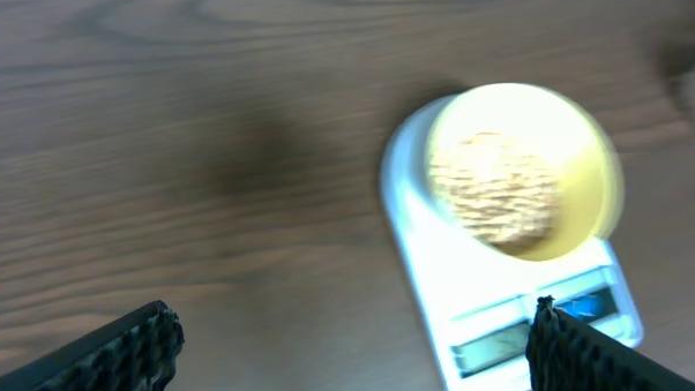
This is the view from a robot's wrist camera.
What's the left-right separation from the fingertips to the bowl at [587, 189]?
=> About 6.1 inches right.
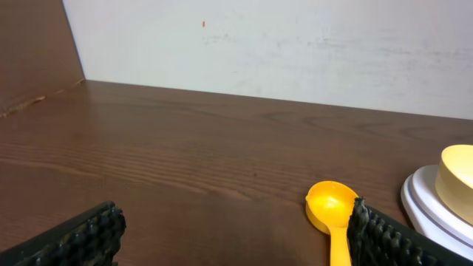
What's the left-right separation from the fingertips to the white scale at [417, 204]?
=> About 8.6 inches right.
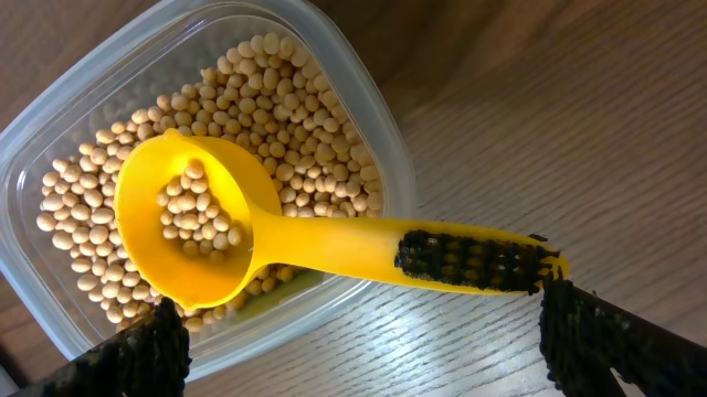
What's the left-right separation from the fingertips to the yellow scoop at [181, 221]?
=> About 2.9 inches left.
